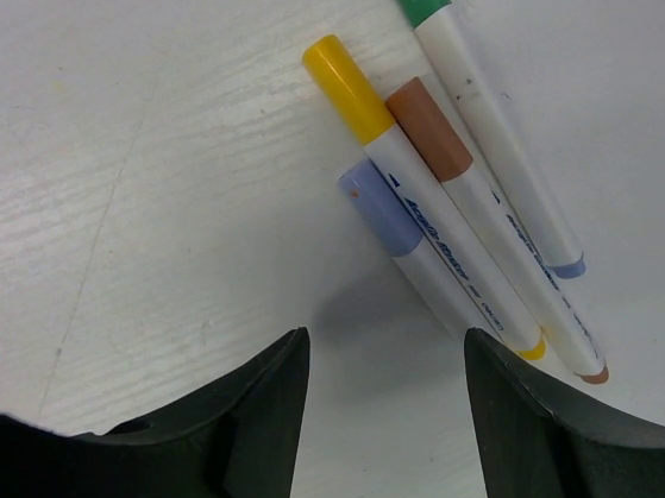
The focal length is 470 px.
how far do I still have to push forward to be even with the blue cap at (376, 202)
23 millimeters.
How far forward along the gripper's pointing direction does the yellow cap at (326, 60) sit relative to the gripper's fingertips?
45 millimeters.
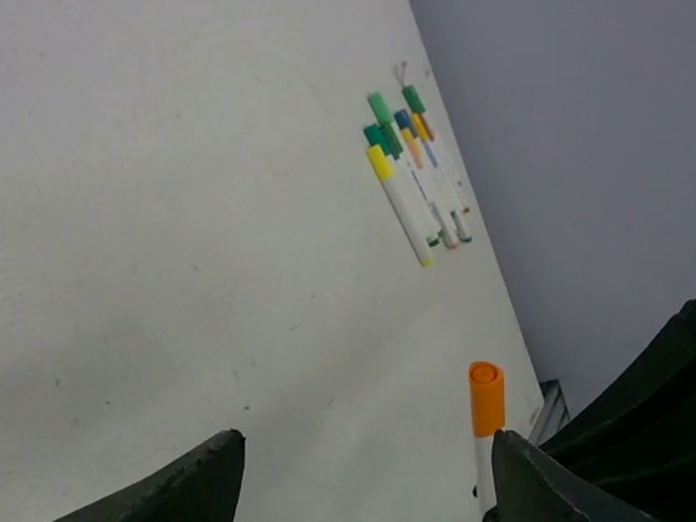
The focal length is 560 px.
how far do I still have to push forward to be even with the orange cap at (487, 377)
40 millimeters.
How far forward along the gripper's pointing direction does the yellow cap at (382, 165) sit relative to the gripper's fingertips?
375 millimeters.
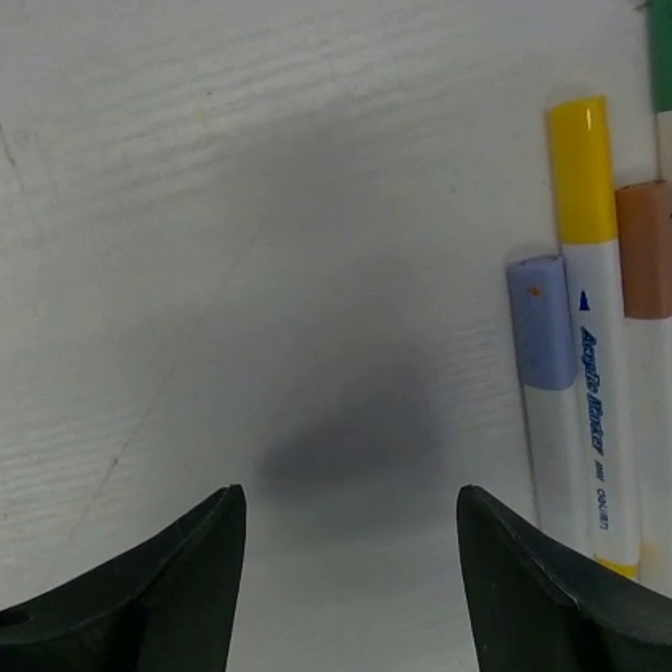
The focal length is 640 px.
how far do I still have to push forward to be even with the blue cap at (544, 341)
24 millimeters.
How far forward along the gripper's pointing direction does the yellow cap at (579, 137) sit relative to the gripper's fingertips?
48 millimeters.
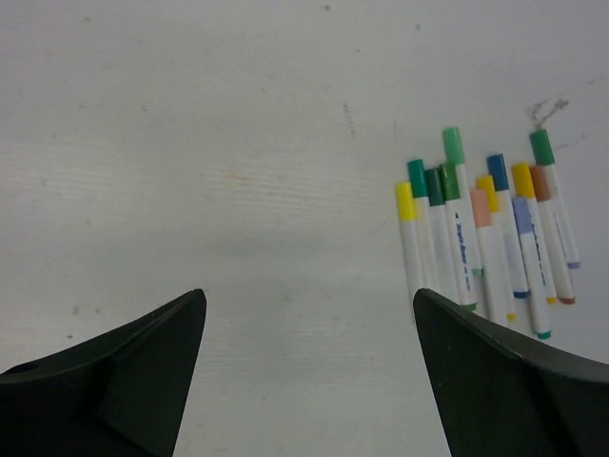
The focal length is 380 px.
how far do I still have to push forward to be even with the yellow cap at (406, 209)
127 millimeters.
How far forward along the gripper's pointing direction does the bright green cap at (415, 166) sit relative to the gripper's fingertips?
153 millimeters.
